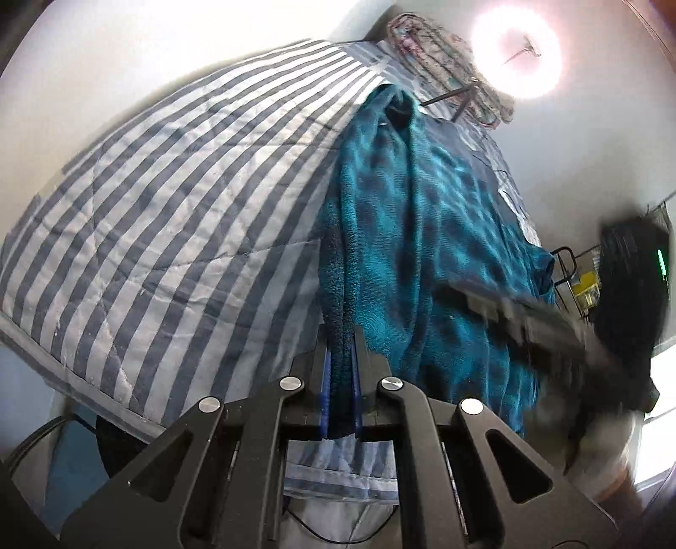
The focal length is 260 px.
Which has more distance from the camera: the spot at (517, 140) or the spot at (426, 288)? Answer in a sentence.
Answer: The spot at (517, 140) is further.
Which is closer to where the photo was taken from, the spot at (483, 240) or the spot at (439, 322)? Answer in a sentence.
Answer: That would be the spot at (439, 322).
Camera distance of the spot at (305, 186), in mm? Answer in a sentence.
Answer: It's 234 millimeters away.
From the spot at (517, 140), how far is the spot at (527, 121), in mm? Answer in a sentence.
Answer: The distance is about 187 millimeters.
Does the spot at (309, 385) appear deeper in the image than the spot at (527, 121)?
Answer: nope
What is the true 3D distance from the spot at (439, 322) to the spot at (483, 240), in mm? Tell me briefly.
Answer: Roughly 191 millimeters in a straight line.
